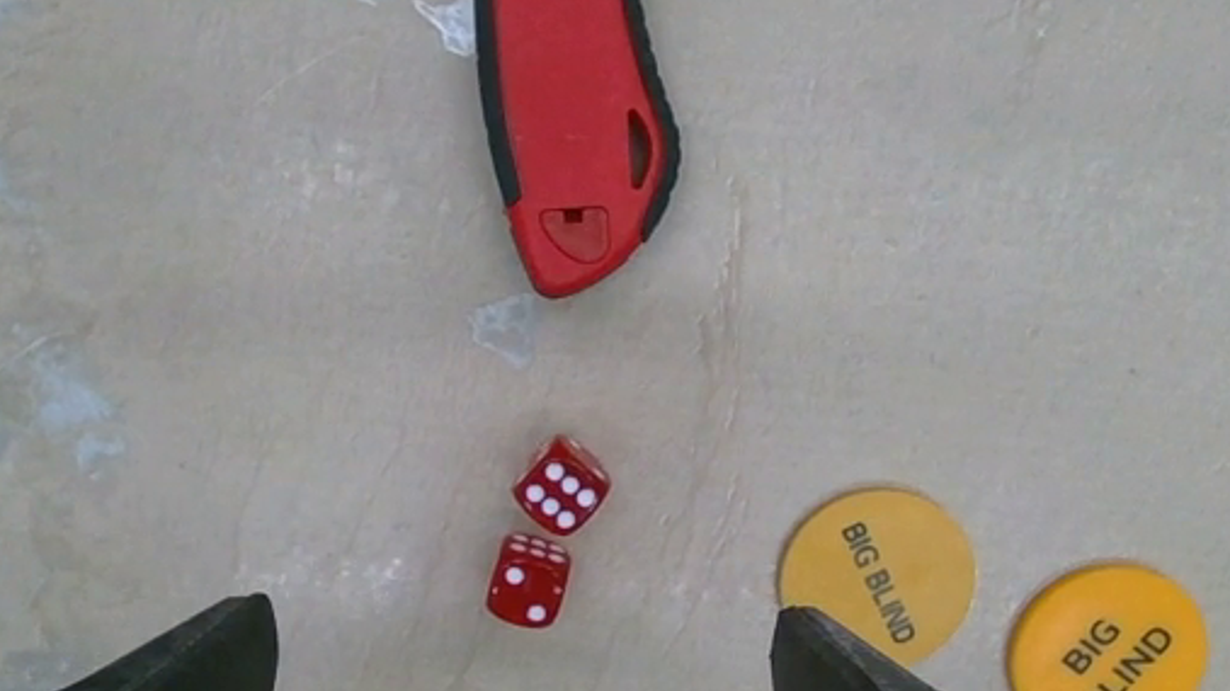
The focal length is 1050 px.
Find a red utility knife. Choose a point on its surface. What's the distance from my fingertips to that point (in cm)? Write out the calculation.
Where the fingertips would meet: pixel (521, 622), depth ≈ 14.8 cm
Red utility knife: pixel (585, 151), depth ≈ 21.8 cm
Ahead = object depth - fingertip depth = 21.8 - 14.8 = 7.0 cm
Right of the fingertips ≈ 1.0 cm
Down from the fingertips ≈ -8.6 cm
Total distance = sqrt(ahead^2 + right^2 + down^2) = sqrt(7.0^2 + 1.0^2 + (-8.6)^2) = 11.1 cm
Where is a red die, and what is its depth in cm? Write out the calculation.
Position in the image: (564, 490)
Opposite edges: (534, 520), (591, 454)
Size in pixels = sqrt((591 - 534)^2 + (520 - 454)^2) = 87 px
Real size ≈ 2.0 cm
Distance = focal length * real size / size in pixels = 1050 * 2.0 / 87 = 24.1 cm
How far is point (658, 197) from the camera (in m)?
0.222
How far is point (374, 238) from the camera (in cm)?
24.5
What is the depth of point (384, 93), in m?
0.237
